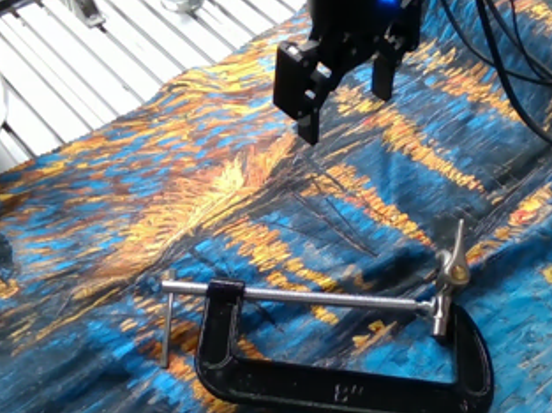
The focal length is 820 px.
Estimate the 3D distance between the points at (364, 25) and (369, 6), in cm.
1.6
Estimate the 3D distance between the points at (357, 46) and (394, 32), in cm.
8.4
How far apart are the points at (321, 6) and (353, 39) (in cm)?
4.8
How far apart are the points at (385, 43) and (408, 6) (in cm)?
3.8
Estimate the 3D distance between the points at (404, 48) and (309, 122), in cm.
11.5
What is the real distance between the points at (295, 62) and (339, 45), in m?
0.045
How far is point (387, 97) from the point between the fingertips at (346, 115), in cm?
4.4
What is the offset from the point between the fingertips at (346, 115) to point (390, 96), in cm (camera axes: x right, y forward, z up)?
4.1, 0.9, 2.0
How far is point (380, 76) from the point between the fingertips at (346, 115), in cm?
4.8
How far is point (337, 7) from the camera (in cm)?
62.4
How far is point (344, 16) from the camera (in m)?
0.628
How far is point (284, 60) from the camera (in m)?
0.652
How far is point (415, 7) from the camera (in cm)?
69.7
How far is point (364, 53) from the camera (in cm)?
69.1
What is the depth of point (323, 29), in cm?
64.5
